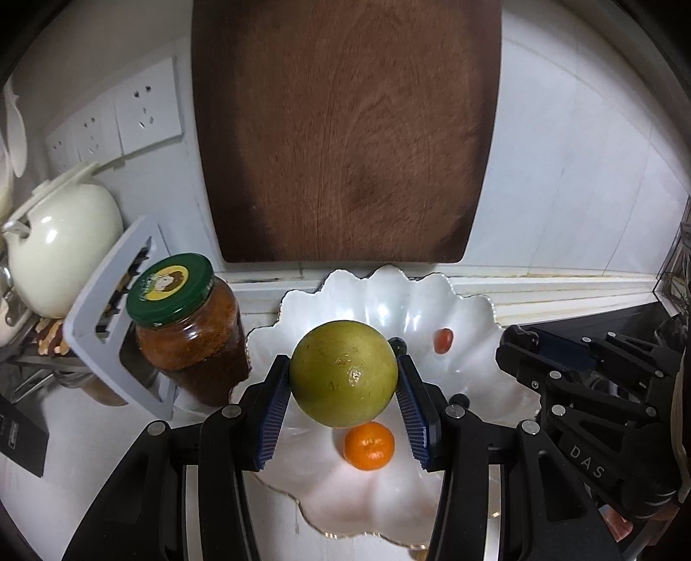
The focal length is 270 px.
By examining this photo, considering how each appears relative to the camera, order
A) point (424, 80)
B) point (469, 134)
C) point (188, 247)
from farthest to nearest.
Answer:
point (188, 247), point (469, 134), point (424, 80)

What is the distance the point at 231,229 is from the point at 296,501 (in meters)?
0.25

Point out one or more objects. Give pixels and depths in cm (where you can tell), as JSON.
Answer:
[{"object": "small orange mandarin", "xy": [369, 445], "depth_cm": 18.8}, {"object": "grey rack panel", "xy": [112, 319]}, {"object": "scalloped white bowl", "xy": [470, 371], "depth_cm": 26.6}, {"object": "wooden cutting board", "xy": [345, 143], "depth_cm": 19.7}, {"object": "large green-yellow citrus", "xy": [343, 373], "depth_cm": 9.3}, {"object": "white worktop", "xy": [86, 436]}]

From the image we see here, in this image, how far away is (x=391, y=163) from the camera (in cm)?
21.0

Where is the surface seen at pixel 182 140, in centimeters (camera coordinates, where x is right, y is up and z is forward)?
(-16.3, 15.6, 20.1)

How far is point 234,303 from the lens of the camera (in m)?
0.22

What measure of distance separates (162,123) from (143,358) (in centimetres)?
23.6

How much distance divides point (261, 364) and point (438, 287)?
215 mm

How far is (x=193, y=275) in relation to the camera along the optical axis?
183 millimetres

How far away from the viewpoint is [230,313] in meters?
0.21

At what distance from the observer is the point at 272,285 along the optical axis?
0.33 m

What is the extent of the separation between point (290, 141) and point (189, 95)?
122mm

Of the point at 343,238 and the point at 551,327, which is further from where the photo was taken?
the point at 551,327

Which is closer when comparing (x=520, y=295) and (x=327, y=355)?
(x=327, y=355)

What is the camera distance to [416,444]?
0.244 feet

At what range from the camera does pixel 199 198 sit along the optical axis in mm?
249

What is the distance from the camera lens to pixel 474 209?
236 millimetres

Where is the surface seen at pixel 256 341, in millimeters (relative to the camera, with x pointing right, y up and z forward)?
(-79, -45, 233)
